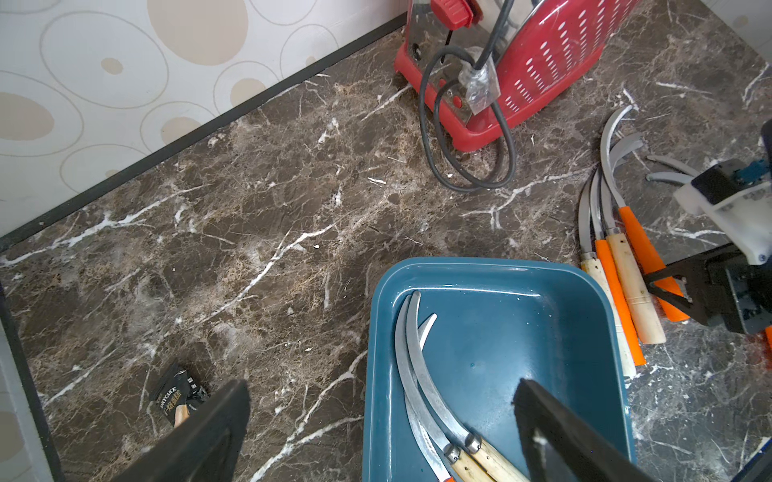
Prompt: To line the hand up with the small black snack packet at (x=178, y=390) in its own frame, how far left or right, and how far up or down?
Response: Left: 22.7 cm and down: 18.7 cm

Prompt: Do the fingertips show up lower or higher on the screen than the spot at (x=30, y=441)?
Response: Higher

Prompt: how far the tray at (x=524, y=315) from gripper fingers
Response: Around 30.4 cm

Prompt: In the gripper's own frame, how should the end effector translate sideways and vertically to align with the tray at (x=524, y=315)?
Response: Right: 17.8 cm and down: 14.4 cm

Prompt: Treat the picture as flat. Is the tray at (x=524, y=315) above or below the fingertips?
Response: Above

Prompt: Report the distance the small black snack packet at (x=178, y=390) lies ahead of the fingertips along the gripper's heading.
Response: Around 13.5 cm

